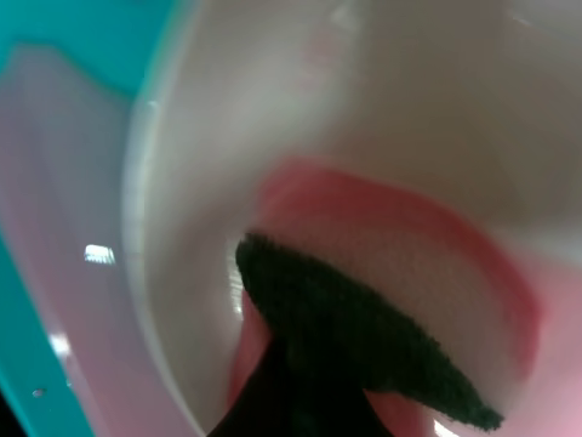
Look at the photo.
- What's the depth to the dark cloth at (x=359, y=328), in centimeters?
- approximately 8.1 centimeters
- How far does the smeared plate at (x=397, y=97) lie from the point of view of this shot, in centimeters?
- approximately 7.6 centimeters
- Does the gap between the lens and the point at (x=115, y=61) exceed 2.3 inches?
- yes
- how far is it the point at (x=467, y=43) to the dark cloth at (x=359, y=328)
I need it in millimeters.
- approximately 58 millimeters
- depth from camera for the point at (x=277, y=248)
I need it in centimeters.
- approximately 8.8 centimeters
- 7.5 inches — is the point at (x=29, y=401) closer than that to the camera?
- yes
